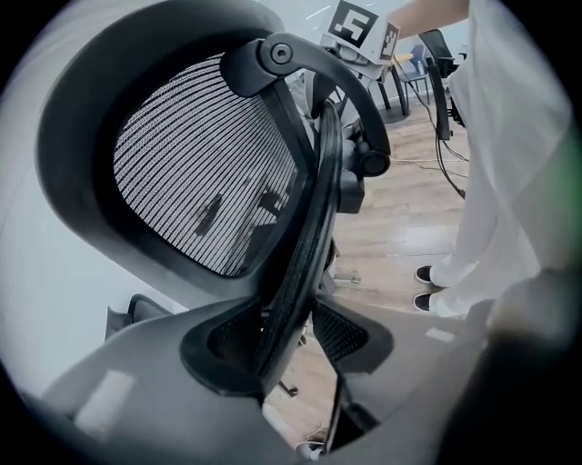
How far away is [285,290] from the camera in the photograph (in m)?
0.096

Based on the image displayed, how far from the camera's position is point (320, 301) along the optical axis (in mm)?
96

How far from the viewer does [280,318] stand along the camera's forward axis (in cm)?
8.9

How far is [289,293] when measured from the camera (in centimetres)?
9.5

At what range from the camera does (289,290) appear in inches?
3.77

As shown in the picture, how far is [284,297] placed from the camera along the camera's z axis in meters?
0.094

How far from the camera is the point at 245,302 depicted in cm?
8.8
